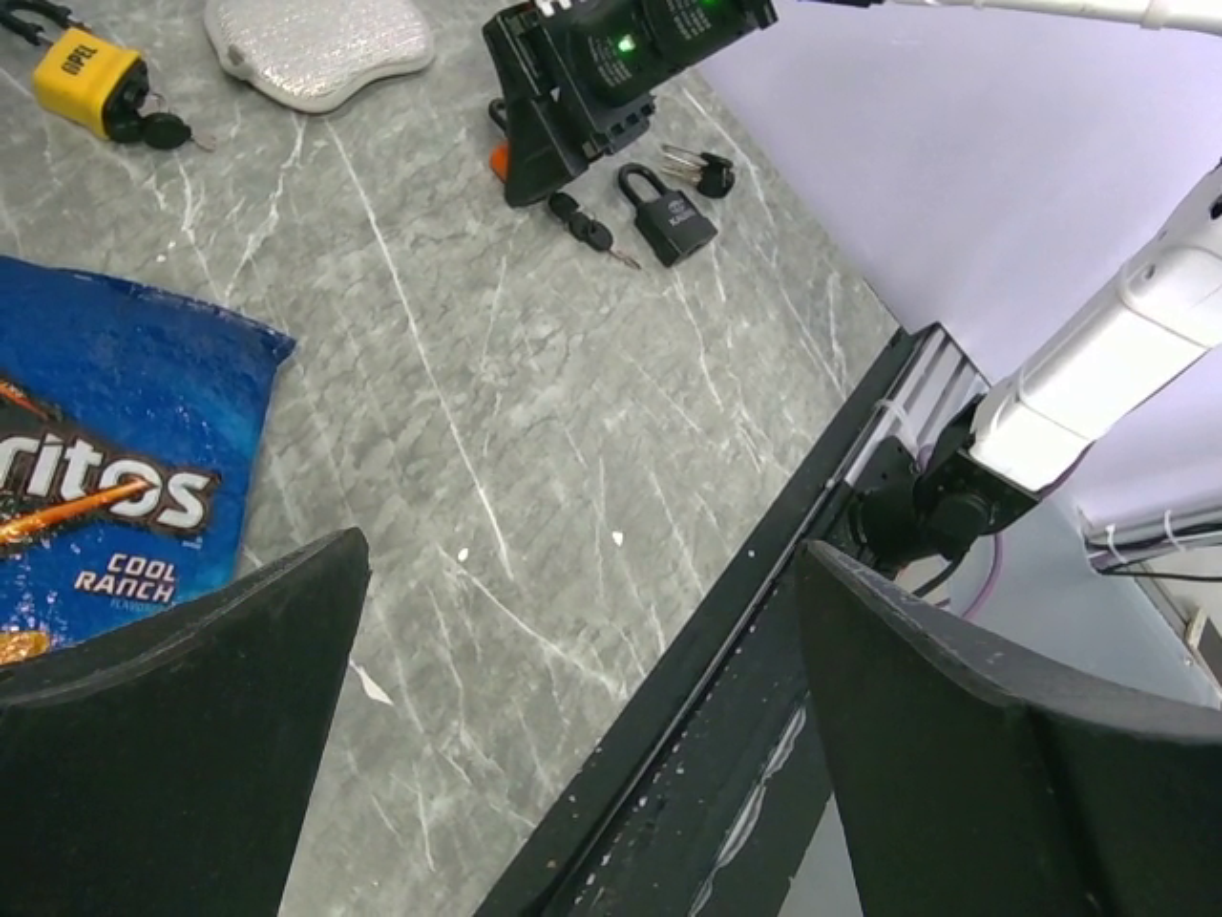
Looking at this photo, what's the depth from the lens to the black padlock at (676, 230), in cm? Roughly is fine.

The depth of the black padlock at (676, 230) is 58 cm.

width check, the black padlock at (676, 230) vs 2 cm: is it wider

yes

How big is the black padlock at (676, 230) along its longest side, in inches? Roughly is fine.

The estimate for the length of the black padlock at (676, 230) is 4 in.

